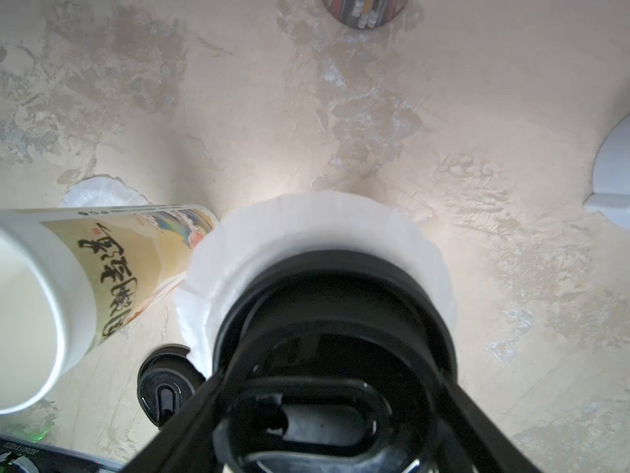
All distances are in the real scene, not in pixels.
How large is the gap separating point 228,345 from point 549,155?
29.7 cm

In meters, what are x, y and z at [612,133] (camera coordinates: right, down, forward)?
(0.259, -0.083, 0.215)

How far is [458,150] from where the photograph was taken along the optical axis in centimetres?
23.9

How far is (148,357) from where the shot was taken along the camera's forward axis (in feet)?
1.04

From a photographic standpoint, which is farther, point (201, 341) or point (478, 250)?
point (478, 250)

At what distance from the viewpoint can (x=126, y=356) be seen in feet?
1.07

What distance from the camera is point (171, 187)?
0.28 meters

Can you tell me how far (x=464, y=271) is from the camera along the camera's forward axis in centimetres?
25.8

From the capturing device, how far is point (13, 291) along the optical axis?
12.5cm

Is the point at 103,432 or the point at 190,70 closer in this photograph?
the point at 190,70

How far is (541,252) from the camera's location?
0.25 metres

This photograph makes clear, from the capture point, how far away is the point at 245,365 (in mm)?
79

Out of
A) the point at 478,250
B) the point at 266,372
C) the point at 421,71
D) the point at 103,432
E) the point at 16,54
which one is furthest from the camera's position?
the point at 103,432

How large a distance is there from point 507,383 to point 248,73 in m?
0.39

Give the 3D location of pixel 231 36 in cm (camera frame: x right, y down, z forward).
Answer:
(-7.6, -17.2, 24.7)

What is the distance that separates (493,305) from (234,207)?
280 mm

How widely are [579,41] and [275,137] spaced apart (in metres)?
0.27

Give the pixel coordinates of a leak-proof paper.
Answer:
(325,221)

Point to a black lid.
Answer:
(325, 286)
